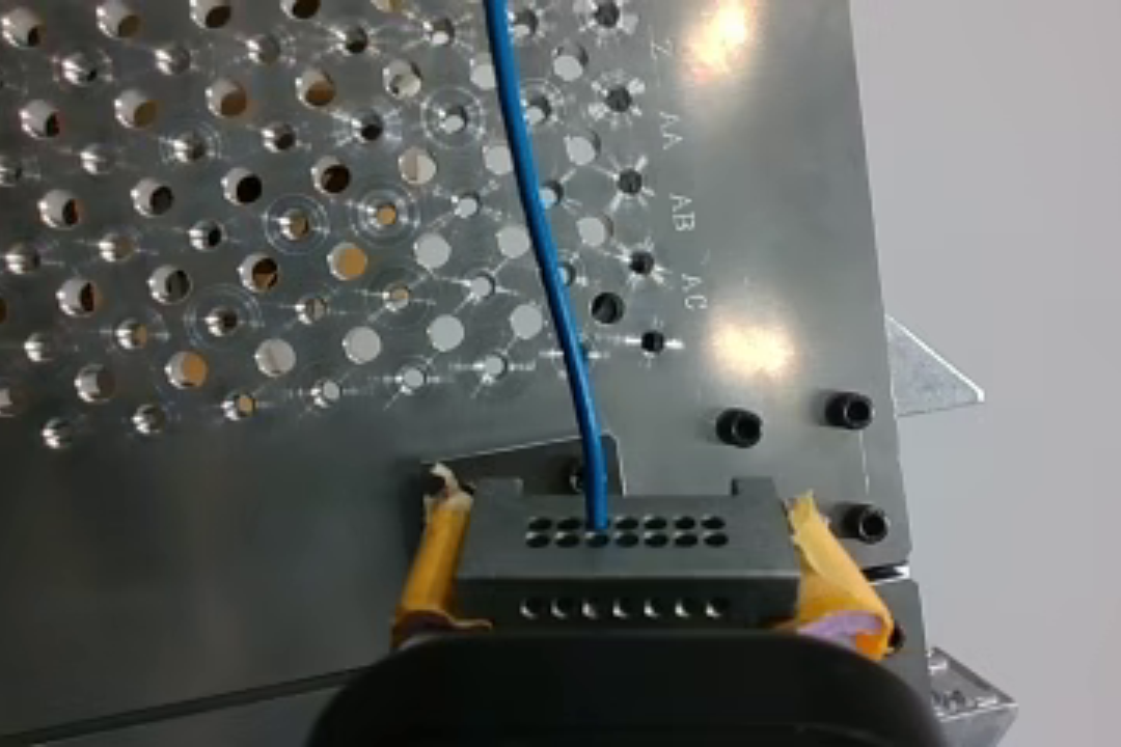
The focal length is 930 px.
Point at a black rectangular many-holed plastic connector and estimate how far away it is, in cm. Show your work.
Pixel: (692, 568)
Edges: (462, 554), (795, 554)
Span in pixels = 795 − 462 = 333 px
Actual span ≈ 4.0 cm
Depth = focal length × actual span / span in pixels = 930 × 4.0 / 333 = 11.2 cm
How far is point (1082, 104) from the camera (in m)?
0.29
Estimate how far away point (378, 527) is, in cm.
22.8
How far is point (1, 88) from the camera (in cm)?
20.9
